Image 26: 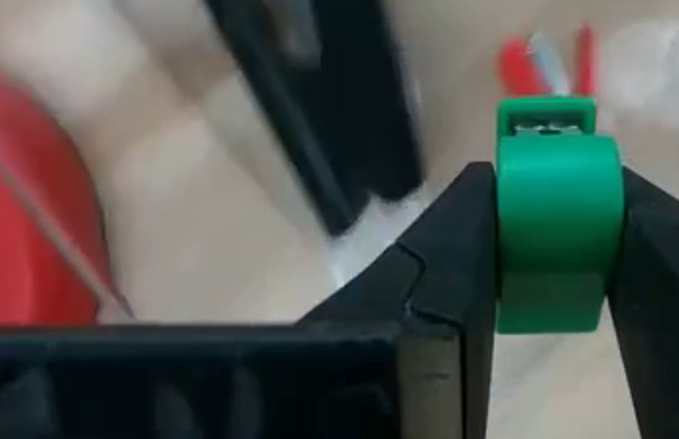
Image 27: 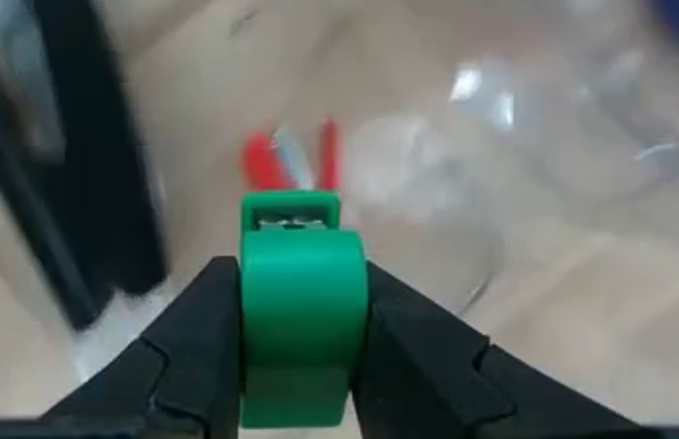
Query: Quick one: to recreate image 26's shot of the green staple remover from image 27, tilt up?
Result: no
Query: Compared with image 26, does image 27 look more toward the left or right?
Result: right
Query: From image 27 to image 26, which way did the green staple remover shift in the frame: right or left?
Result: right
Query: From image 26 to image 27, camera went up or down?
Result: up
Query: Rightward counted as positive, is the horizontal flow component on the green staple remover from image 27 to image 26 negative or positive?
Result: positive
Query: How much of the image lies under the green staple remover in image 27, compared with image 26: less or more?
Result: less
